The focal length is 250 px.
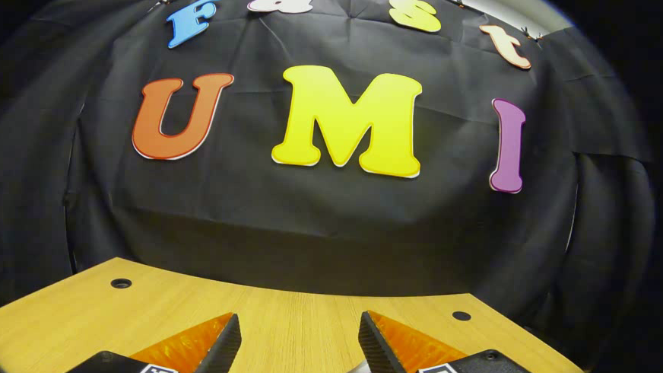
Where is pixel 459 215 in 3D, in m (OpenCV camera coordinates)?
(0.326, 0.073, 0.552)

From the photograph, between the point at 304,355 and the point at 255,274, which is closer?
the point at 304,355

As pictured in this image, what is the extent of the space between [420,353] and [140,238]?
667 mm

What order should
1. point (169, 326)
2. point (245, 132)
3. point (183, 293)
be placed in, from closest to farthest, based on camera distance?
point (169, 326), point (183, 293), point (245, 132)

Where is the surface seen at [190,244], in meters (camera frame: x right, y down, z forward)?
(-0.338, 0.152, 0.497)

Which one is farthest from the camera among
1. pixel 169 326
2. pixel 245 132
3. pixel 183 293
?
pixel 245 132

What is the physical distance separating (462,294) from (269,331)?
52.9 centimetres

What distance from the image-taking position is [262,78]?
21.29 inches

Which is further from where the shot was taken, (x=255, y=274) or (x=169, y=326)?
(x=255, y=274)

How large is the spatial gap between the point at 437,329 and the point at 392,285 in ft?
0.635

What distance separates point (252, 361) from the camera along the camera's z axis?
0.234m

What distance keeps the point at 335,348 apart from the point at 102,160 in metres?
0.759

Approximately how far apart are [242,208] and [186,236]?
0.547ft

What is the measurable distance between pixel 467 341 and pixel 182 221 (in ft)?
2.265

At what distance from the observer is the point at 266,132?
0.535 metres

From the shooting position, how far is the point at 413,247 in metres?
0.547

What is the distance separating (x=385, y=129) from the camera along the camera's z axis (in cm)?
55.0

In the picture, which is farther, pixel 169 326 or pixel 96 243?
pixel 96 243

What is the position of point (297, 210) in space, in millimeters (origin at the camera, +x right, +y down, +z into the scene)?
(-75, 60, 531)

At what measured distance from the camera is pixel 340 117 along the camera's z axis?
54.8cm

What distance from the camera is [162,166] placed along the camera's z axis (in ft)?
1.617

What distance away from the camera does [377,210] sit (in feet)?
1.775

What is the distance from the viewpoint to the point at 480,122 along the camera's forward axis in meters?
0.551
